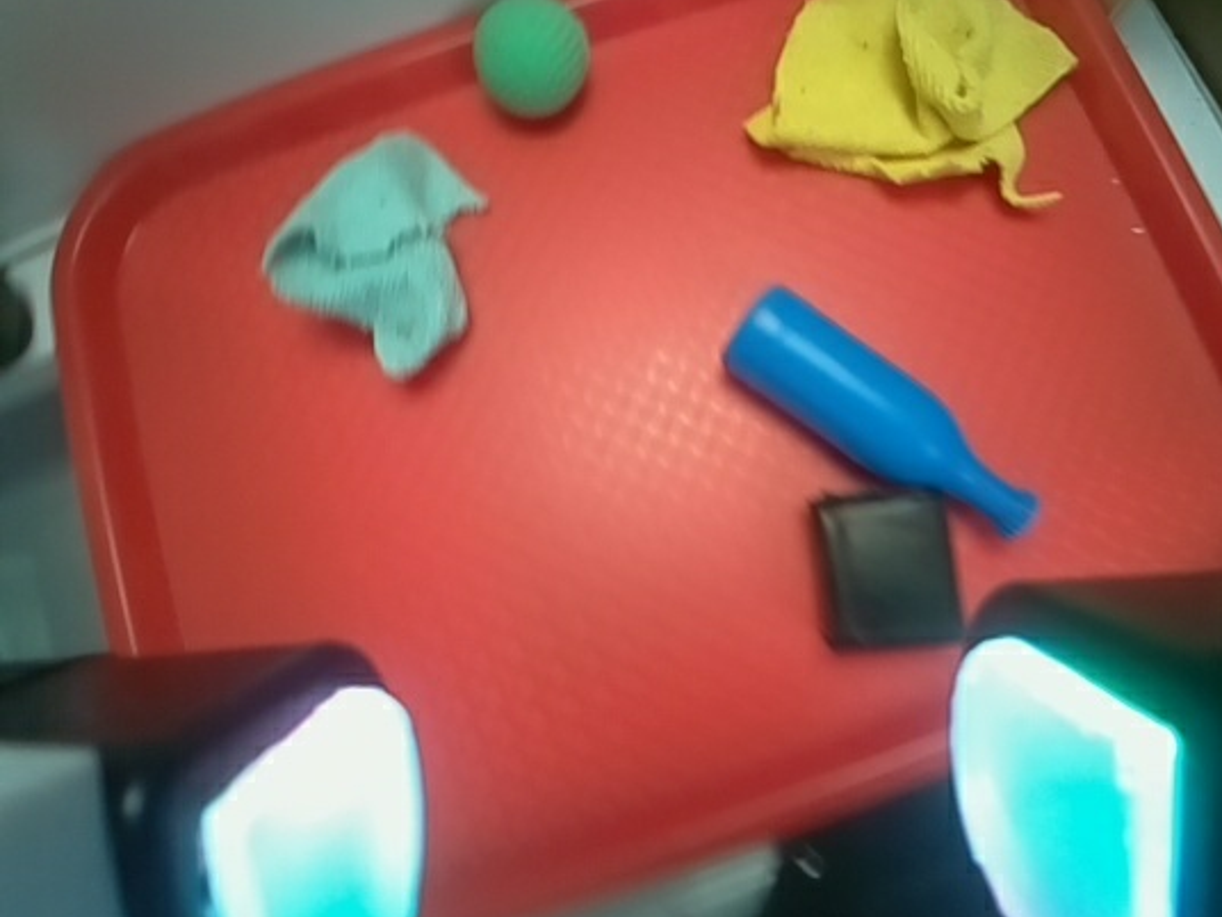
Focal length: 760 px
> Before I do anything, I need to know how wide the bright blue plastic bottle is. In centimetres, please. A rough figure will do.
approximately 3 centimetres
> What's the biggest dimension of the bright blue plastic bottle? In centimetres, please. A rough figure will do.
approximately 11 centimetres
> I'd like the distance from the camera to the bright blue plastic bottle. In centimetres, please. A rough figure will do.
approximately 24 centimetres
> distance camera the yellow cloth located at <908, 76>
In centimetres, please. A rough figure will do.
approximately 28 centimetres
